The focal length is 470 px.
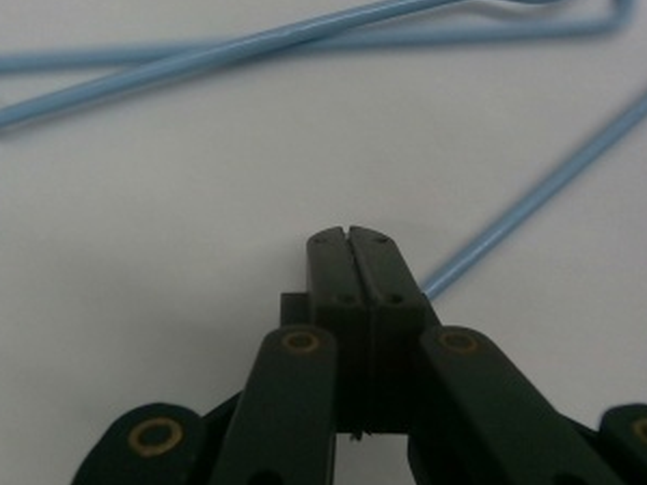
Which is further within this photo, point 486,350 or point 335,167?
point 335,167

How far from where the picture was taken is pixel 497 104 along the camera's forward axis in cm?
12.3

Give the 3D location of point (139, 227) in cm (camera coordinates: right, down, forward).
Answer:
(-4.5, -0.4, 11.2)

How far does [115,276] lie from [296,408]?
7.1 cm

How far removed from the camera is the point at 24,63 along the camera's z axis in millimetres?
117

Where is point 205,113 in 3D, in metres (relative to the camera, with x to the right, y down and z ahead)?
(-0.030, -0.033, 0.117)

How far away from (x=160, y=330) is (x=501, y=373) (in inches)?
3.04

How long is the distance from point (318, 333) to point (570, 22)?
0.112 m

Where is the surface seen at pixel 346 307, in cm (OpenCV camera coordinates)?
(0.4, 1.1, 7.7)

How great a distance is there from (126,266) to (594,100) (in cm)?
12.7

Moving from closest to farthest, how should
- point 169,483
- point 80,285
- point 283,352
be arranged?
point 169,483 < point 283,352 < point 80,285

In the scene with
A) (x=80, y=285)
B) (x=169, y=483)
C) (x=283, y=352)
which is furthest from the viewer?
(x=80, y=285)

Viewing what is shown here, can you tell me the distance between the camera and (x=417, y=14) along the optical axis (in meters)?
0.123

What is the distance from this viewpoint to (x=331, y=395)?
0.060 metres

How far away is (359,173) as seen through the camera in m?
0.119

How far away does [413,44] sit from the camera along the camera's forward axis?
0.401 feet

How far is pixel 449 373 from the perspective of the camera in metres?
0.067

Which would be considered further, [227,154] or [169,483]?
[227,154]

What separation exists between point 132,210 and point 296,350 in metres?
0.064

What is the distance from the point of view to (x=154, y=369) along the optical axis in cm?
10.9

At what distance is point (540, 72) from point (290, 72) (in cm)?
6.5

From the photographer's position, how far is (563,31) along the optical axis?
0.417ft

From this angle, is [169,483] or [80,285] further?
[80,285]
